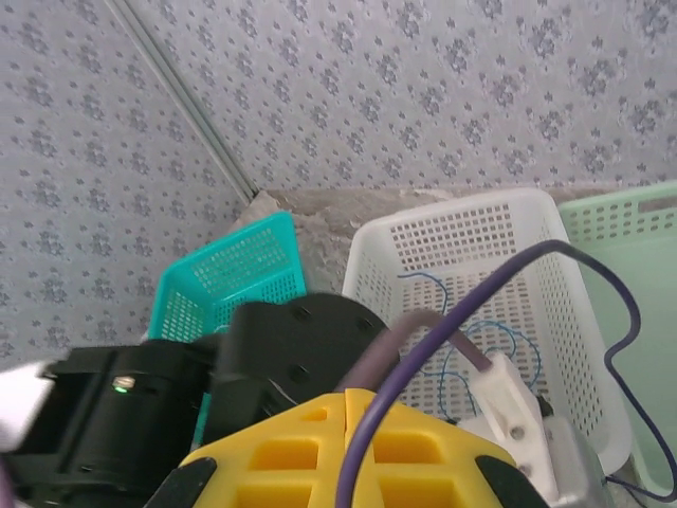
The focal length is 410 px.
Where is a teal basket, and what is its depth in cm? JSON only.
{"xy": [250, 265], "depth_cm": 76.1}
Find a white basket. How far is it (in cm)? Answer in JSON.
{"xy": [457, 240], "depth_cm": 60.1}
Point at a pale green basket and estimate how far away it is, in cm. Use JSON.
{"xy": [626, 228], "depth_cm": 51.7}
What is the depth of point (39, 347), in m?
0.729
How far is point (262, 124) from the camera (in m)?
0.889
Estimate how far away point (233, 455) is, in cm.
6.5
